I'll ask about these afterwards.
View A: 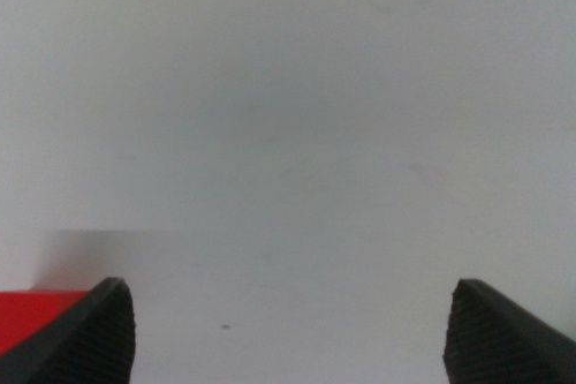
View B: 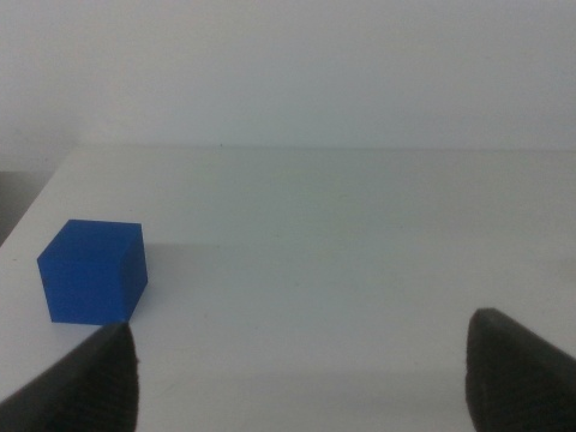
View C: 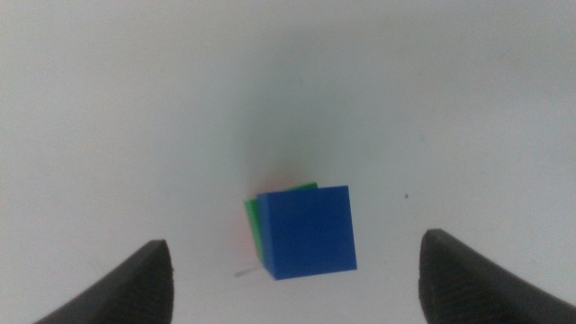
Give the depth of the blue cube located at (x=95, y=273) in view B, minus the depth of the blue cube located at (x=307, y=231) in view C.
9.2cm
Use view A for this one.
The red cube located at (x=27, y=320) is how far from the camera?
Approx. 34.8cm
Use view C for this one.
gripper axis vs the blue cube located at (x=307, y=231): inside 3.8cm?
No
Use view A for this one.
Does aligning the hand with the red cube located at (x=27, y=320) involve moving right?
No
